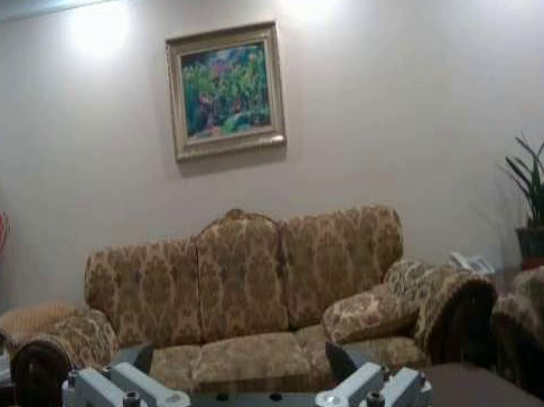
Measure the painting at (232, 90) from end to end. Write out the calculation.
Actual span ≈ 78.5 cm
Endpoints: (171, 96), (280, 86)
Span in pixels = √((280 − 171)² + (96 − 86)²) = 109 px
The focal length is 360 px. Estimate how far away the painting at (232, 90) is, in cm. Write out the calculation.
Distance from the camera = focal length × actual span ÷ span in pixels = 360 × 78.5 ÷ 109 = 259.3 cm
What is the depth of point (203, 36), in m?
2.59
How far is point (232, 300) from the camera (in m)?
2.27
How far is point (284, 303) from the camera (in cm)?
225.6
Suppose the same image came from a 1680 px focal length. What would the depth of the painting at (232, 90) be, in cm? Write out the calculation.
Distance from the camera = focal length × actual span ÷ span in pixels = 1680 × 78.5 ÷ 109 = 1209.9 cm
